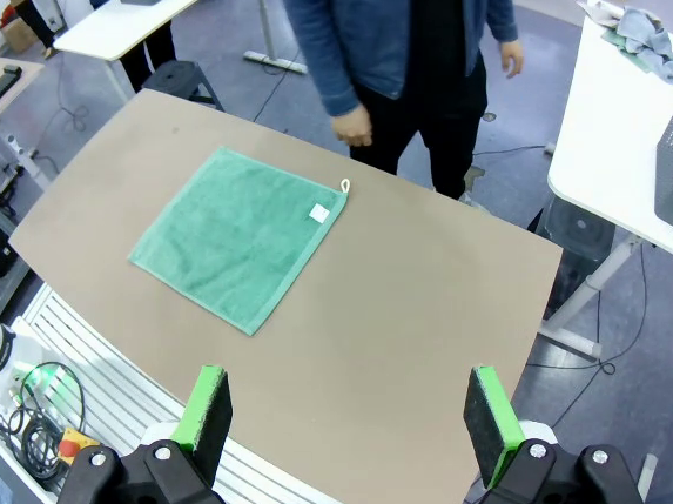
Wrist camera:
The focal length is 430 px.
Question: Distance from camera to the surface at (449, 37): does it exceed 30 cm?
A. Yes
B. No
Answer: A

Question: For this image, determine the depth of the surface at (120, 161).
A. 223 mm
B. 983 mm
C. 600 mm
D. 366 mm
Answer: B

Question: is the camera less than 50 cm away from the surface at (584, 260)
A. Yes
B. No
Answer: B

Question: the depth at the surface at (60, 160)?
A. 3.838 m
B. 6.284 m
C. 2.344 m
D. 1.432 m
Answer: C

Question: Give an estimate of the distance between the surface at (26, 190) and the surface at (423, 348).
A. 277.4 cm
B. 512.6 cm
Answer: A

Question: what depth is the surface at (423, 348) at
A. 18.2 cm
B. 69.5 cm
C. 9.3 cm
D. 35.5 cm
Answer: B

